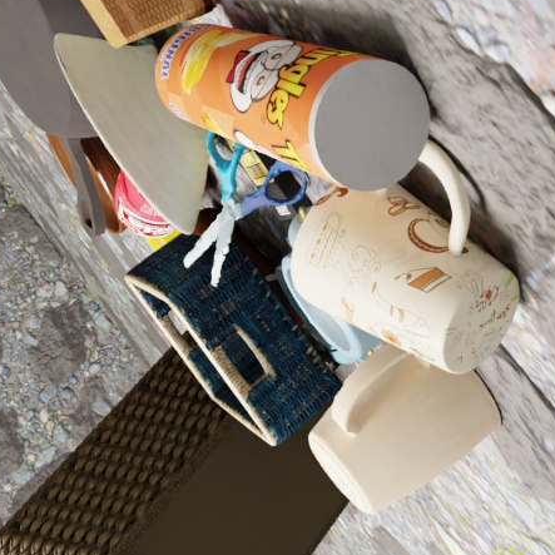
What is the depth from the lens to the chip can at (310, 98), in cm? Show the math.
Edges: (158, 53), (425, 143)
Real size parallel to the image plane ≈ 15.2 cm
Size in the image = √((425 - 158)² + (143 - 53)²) = 282 px
Focal length ≈ 1150 px
Distance = focal length × real size / size in the image = 1150 × 15.2 / 282 = 62.0 cm
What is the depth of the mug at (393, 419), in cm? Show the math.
Edges: (334, 485), (471, 370)
Real size parallel to the image plane ≈ 11.4 cm
Size in the image = √((471 - 334)² + (485 - 370)²) = 179 px
Distance = focal length × real size / size in the image = 1150 × 11.4 / 179 = 73.2 cm
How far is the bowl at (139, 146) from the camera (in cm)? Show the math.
Edges: (74, 34), (191, 233)
Real size parallel to the image plane ≈ 17.1 cm
Size in the image = √((191 - 74)² + (233 - 34)²) = 231 px
Distance = focal length × real size / size in the image = 1150 × 17.1 / 231 = 85.1 cm
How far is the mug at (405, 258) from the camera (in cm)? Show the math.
Edges: (356, 190), (458, 374)
Real size parallel to the image plane ≈ 10.8 cm
Size in the image = √((458 - 356)² + (374 - 190)²) = 210 px
Distance = focal length × real size / size in the image = 1150 × 10.8 / 210 = 59.1 cm
